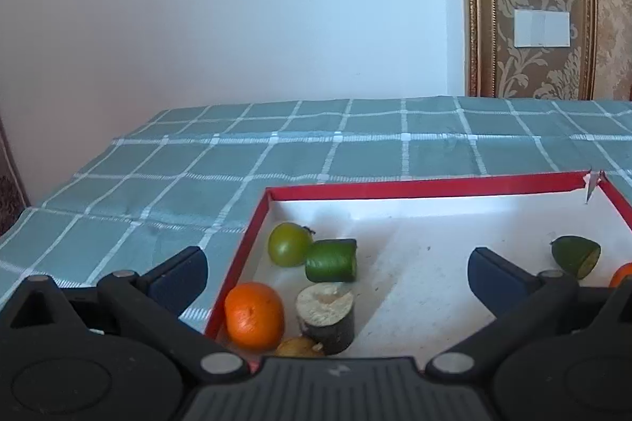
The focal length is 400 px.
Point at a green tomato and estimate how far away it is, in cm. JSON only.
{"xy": [289, 244], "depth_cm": 28.7}
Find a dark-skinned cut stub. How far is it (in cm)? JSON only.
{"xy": [326, 318], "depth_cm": 21.0}
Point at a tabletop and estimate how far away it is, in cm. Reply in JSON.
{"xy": [402, 147], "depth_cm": 49.1}
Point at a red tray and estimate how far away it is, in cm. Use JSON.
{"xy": [418, 187], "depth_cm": 34.2}
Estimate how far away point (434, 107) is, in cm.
61.5
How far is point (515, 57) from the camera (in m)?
0.840
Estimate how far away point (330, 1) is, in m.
0.823
